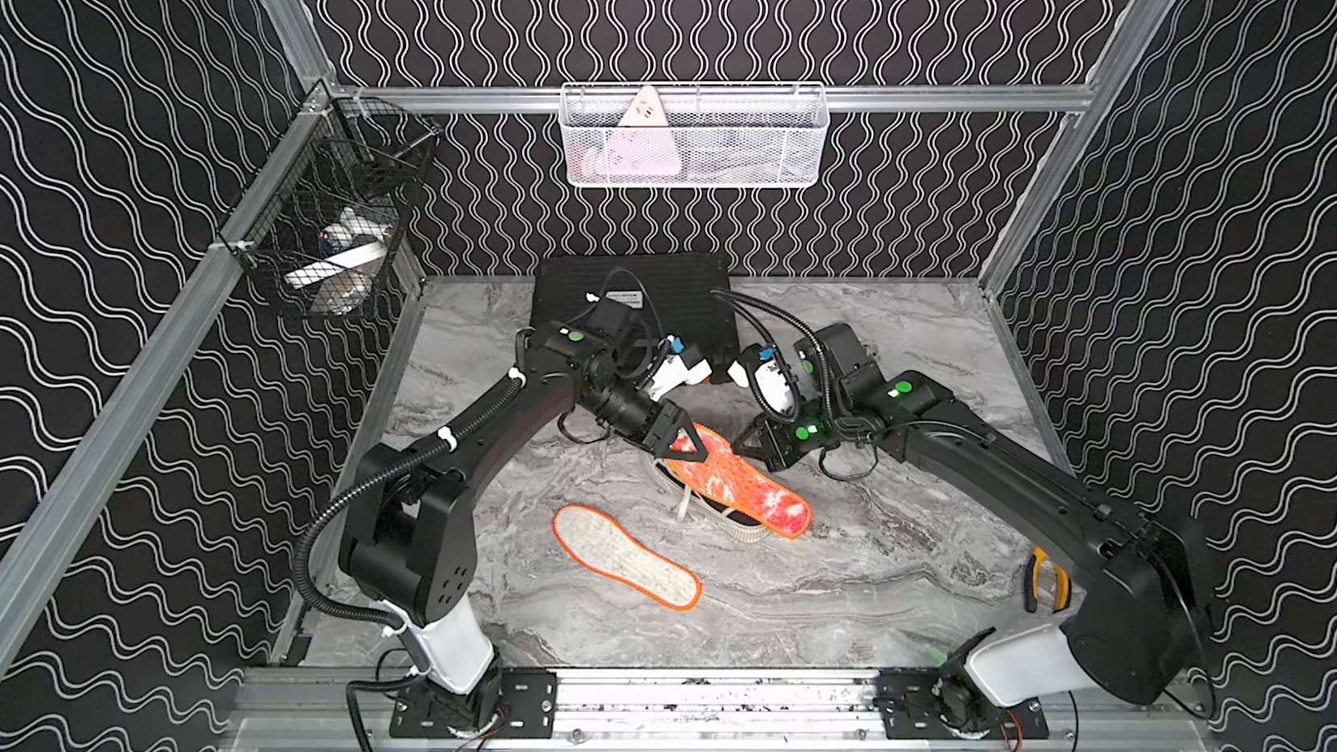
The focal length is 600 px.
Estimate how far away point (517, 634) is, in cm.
81.8
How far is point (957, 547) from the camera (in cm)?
88.9
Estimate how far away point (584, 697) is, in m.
0.774
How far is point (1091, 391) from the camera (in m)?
0.969
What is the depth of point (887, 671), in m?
0.790
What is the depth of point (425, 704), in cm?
75.7
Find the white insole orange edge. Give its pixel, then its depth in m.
(595, 538), 0.891 m
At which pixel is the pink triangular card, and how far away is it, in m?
(657, 152), 0.889 m
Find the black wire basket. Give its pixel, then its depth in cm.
(320, 234), 85.4 cm
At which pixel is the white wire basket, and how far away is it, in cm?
(640, 134), 94.1 cm
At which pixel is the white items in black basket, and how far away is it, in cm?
(352, 249), 76.4 cm
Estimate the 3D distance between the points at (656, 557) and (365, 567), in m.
0.470
